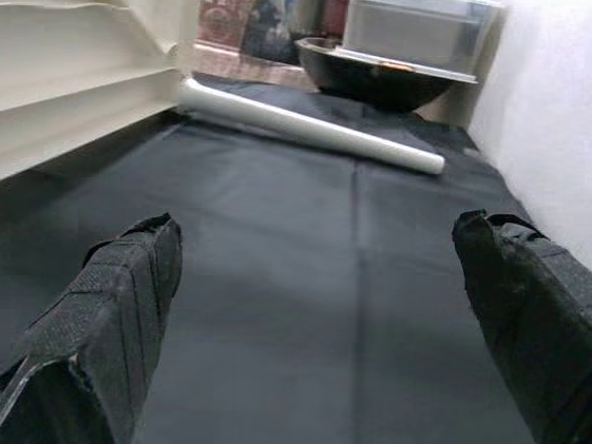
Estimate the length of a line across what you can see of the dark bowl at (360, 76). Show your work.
Actual size ≈ 29.4 cm
Edges: (300, 56), (431, 101)
Size in the image = sqrt((431 - 300)^2 + (101 - 56)^2) = 139 px
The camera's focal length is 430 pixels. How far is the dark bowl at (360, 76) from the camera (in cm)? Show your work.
Distance from the camera = focal length * actual size / size in the image = 430 * 29.4 / 139 = 90.9 cm
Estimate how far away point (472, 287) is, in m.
0.096
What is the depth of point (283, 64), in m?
1.075
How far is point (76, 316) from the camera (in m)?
0.064
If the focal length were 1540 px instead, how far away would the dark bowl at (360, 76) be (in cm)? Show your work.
Distance from the camera = focal length * actual size / size in the image = 1540 * 29.4 / 139 = 325.7 cm
